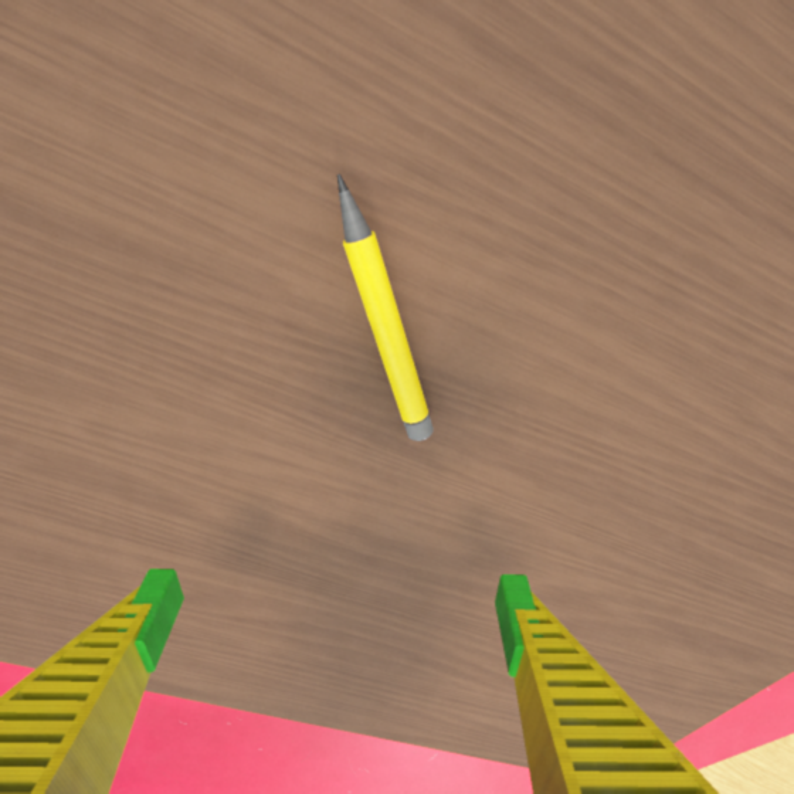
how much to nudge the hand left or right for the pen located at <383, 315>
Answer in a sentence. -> It's 0.010 metres right.
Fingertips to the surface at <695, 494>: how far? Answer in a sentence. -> The fingertips are 0.159 metres from the surface at <695, 494>.
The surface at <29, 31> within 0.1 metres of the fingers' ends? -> No.
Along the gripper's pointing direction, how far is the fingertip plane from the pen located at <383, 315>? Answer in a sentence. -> The pen located at <383, 315> is 0.062 metres ahead.
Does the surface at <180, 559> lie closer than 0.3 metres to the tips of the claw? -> Yes.
